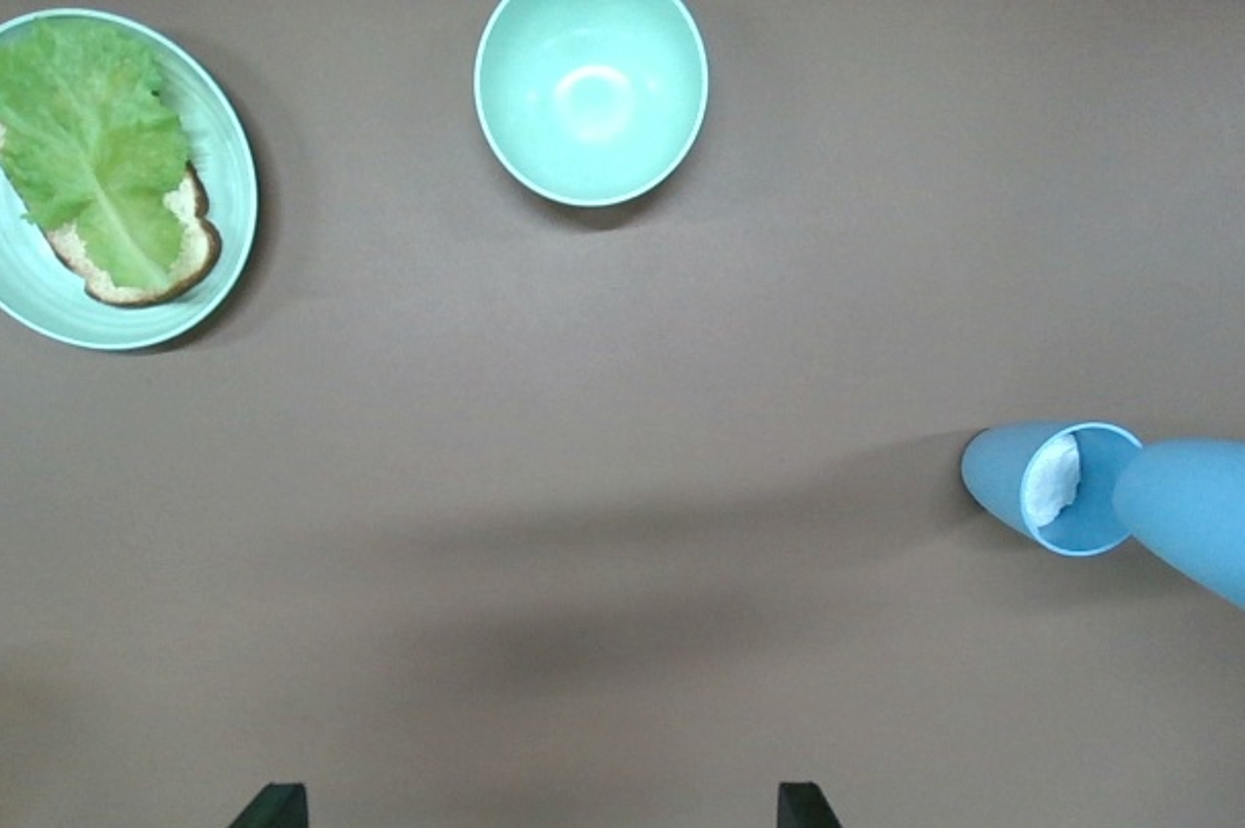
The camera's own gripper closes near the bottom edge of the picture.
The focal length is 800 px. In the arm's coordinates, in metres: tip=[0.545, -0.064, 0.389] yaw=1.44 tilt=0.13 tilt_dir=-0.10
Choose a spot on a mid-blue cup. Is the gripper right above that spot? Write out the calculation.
Mid-blue cup: at (1178, 497)
Where the gripper would land: (577, 469)
Offset right in the image: about 0.312 m
Offset up in the image: about 0.005 m, ignoring height (the point only appears below the landing spot because of the viewpoint)
Image right, in the arm's axes = (cos(yaw), sin(yaw)) = (cos(1.44), sin(1.44)) = (0.130, 0.991)
Image up, in the arm's axes = (-sin(yaw), cos(yaw)) = (-0.991, 0.130)
Move = offset right * image right + offset up * image up = 0.312 * (0.130, 0.991) + 0.005 * (-0.991, 0.130) = (0.036, 0.310) m
Goal = tip + move = (0.545, -0.064) + (0.036, 0.310) = (0.581, 0.246) m
Distance to move = sqrt(0.036^2 + 0.310^2) = 0.312 m
Lined up (within 0.02 m)? 0.312 >= 0.02, so no
